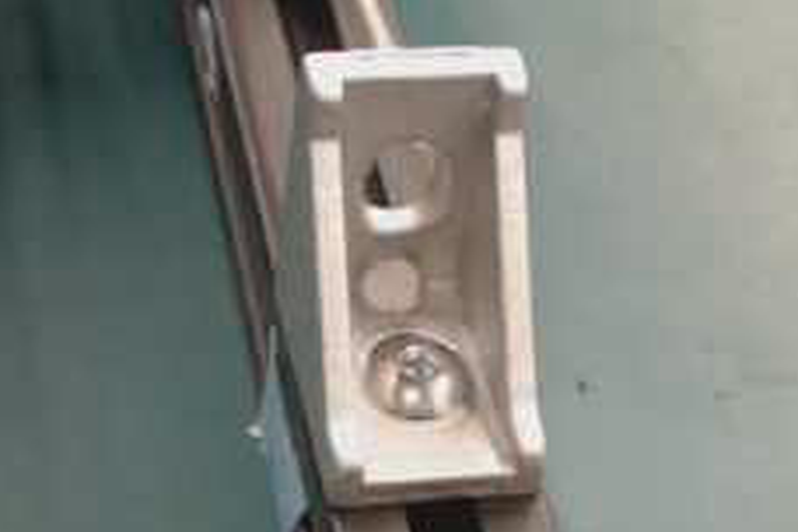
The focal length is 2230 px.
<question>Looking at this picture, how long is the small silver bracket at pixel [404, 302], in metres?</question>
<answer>0.037 metres</answer>
